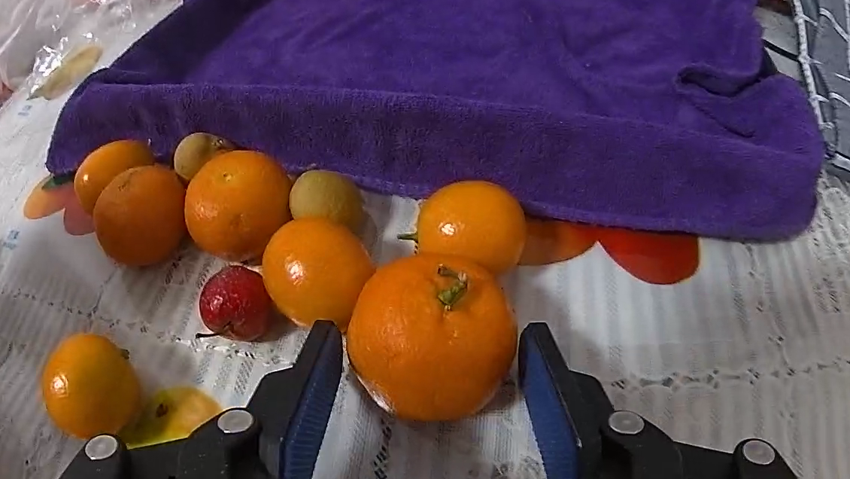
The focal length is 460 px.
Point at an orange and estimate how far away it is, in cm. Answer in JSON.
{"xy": [431, 340], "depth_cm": 9.8}
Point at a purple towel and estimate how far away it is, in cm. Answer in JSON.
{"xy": [607, 81], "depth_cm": 19.5}
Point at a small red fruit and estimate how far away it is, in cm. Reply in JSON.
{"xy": [235, 302], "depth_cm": 12.7}
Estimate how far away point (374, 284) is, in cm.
11.2
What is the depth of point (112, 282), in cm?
15.3
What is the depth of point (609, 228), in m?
0.153
